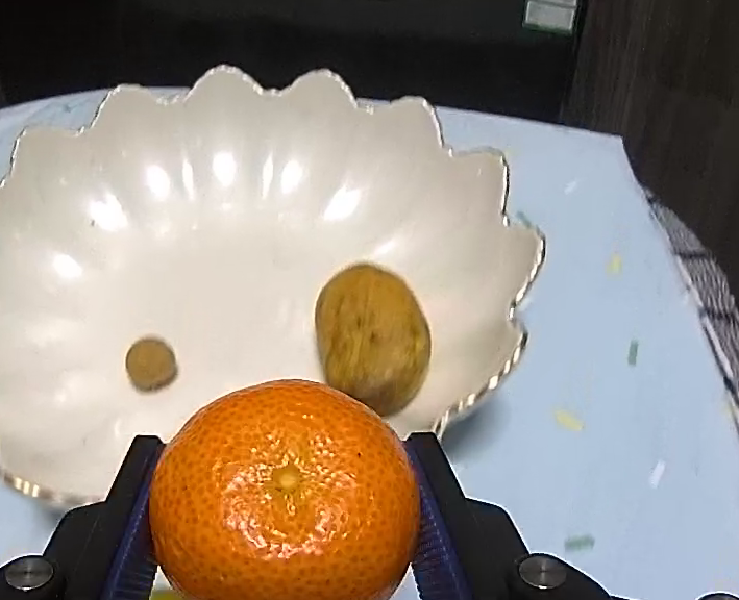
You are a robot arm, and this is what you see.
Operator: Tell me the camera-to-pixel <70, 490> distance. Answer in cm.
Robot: Approx. 19.3 centimetres
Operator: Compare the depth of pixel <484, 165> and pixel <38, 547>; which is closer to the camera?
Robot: Pixel <38, 547>
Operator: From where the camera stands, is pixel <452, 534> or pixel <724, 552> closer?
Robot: Pixel <452, 534>
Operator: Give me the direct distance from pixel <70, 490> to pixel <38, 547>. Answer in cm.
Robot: Approx. 6.0 centimetres
